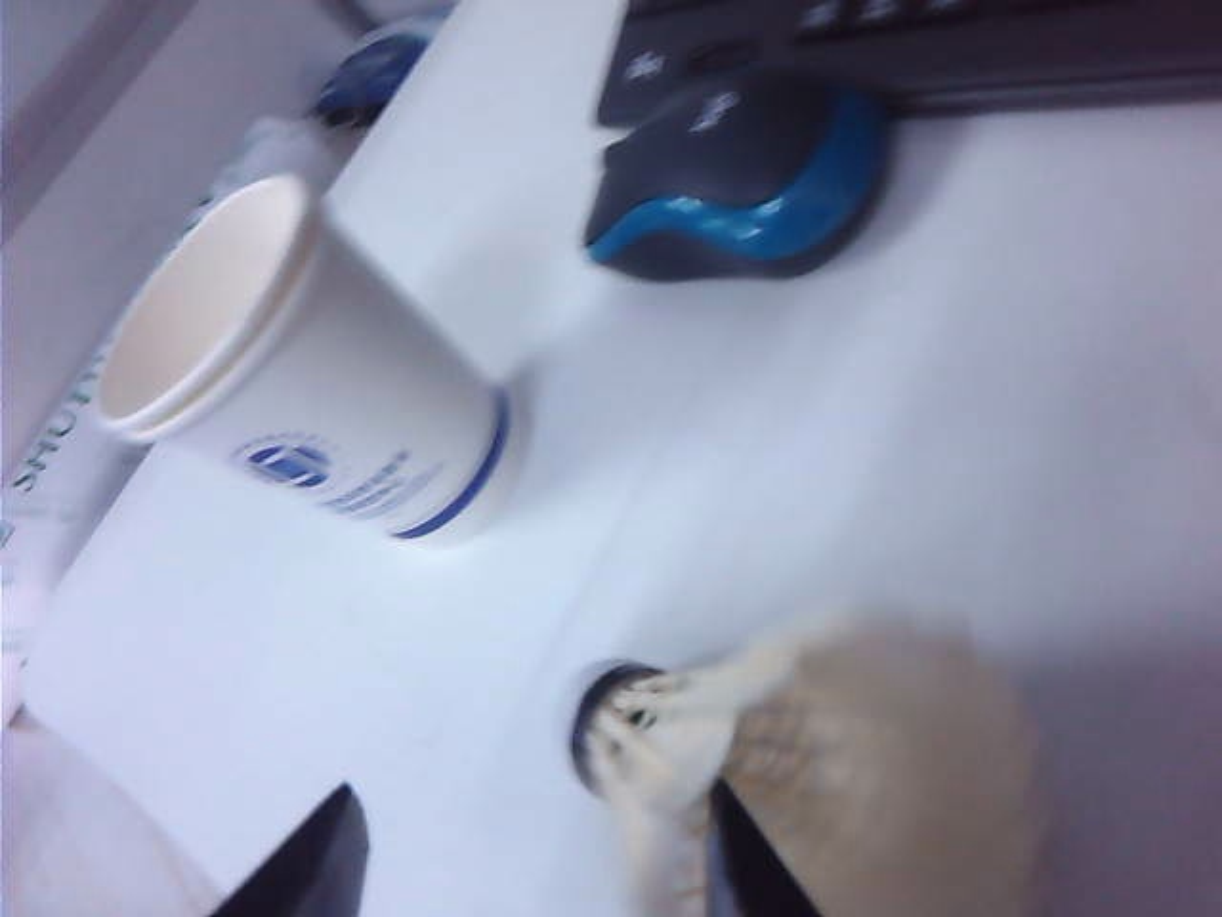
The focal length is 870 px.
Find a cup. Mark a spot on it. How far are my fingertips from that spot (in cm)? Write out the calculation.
Where the fingertips would meet: pixel (540, 794), depth ≈ 9.6 cm
Cup: pixel (264, 352), depth ≈ 18.4 cm
Forward = object depth - fingertip depth = 18.4 - 9.6 = 8.8 cm
Right of the fingertips ≈ -6.6 cm
Down from the fingertips ≈ -5.9 cm
Distance = sqrt(forward^2 + right^2 + down^2) = sqrt(8.8^2 + (-6.6)^2 + (-5.9)^2) = 12.5 cm
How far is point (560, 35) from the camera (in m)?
0.40
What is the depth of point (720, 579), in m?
0.20
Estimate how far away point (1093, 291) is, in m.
0.18
